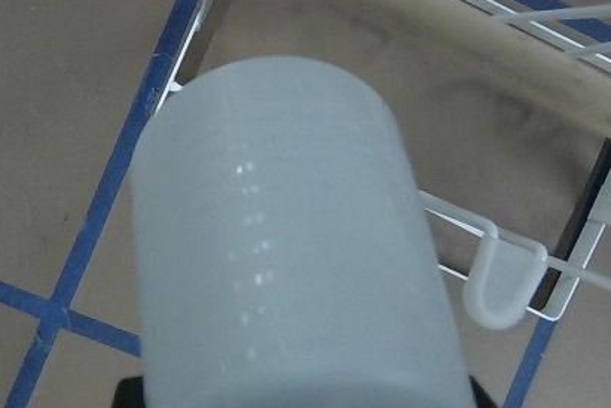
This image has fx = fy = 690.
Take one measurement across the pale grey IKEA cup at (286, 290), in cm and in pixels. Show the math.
Actual size ≈ 6.0 cm
Endpoints: (140, 303), (440, 278)
Size in the image = √((440 - 140)² + (303 - 278)²) = 301 px
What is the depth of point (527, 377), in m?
0.364
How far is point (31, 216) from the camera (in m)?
0.334
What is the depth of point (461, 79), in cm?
35.2
